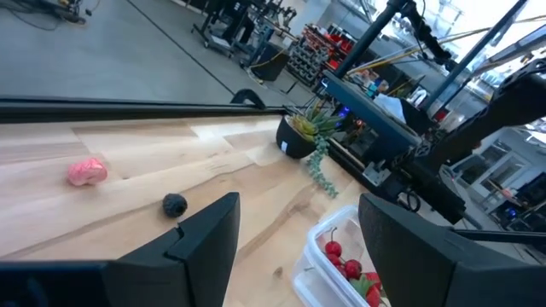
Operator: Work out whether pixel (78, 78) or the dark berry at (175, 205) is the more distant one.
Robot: Pixel (78, 78) is the more distant one.
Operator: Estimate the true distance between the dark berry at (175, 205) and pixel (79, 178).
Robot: Estimated: 86 mm.
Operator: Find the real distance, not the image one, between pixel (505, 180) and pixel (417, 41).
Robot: Straight line: 3624 mm.
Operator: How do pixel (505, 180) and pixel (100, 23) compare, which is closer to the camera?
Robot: It's pixel (100, 23).
